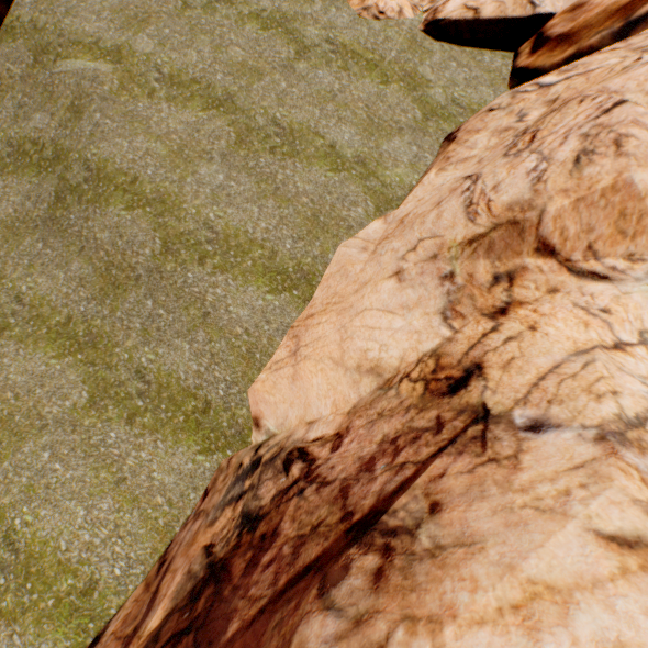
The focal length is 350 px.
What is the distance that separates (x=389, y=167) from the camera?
788 cm

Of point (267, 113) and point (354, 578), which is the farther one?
point (267, 113)

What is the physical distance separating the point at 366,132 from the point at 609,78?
436cm

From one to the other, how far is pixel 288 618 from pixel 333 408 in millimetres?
3496

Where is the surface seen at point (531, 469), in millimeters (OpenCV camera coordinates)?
(1554, 1094, 2695)

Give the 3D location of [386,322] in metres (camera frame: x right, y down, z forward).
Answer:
(0.98, -0.03, 5.64)

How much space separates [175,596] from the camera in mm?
4233

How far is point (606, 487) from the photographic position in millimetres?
2336

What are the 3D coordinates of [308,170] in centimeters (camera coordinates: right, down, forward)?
(-36, -334, 763)

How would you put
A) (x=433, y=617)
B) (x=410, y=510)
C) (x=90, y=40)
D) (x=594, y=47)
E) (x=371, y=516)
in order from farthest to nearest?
(x=90, y=40) → (x=594, y=47) → (x=371, y=516) → (x=410, y=510) → (x=433, y=617)

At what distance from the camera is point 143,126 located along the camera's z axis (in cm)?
791

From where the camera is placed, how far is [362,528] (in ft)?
9.37

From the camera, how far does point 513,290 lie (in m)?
4.96

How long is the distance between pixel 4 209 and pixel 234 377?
7.15m

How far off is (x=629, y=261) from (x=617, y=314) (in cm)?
89

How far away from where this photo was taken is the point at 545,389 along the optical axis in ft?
11.6

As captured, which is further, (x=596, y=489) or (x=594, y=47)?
(x=594, y=47)

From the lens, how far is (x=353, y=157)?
7.83 metres

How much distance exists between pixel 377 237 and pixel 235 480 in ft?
16.7

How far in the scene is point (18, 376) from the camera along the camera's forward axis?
6428mm

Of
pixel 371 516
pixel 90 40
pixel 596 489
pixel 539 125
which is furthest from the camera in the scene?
pixel 90 40

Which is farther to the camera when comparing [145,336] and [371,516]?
[145,336]

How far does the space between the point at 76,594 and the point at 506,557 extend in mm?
6188
